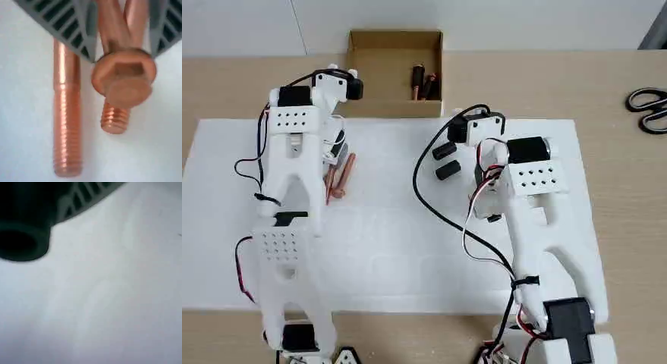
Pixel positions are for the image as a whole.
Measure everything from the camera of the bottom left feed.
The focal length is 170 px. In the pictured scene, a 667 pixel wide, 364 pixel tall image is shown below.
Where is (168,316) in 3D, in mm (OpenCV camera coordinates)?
(100, 55, 215)

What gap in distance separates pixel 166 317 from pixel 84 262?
0.127 m

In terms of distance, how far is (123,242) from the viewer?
183mm

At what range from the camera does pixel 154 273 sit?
19.4cm

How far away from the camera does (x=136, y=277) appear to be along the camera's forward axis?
197 millimetres

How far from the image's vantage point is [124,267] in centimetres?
19.3

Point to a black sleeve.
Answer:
(14,238)

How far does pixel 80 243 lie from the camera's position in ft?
0.611

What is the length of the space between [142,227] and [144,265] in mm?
42

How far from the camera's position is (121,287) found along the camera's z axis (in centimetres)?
20.4

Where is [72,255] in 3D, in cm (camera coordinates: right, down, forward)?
(-2.1, -2.0, 19.2)

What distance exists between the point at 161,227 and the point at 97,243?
0.069 metres

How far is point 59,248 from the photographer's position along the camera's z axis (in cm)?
19.0

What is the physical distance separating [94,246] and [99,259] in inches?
0.65

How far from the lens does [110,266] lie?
0.194 meters
